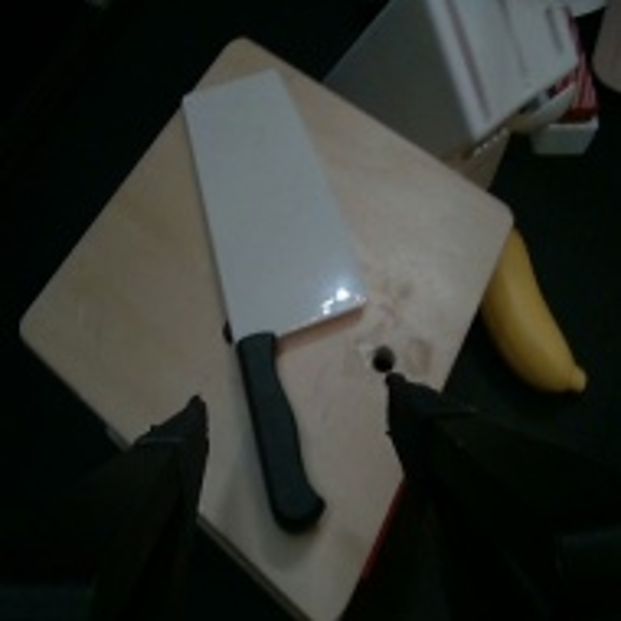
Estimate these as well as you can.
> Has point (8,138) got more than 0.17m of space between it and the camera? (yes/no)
Yes
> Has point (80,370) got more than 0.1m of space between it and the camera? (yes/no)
Yes
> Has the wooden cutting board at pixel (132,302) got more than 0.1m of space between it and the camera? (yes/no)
Yes
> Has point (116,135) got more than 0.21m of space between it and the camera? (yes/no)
Yes
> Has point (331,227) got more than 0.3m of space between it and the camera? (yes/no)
No
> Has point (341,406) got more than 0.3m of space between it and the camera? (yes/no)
No
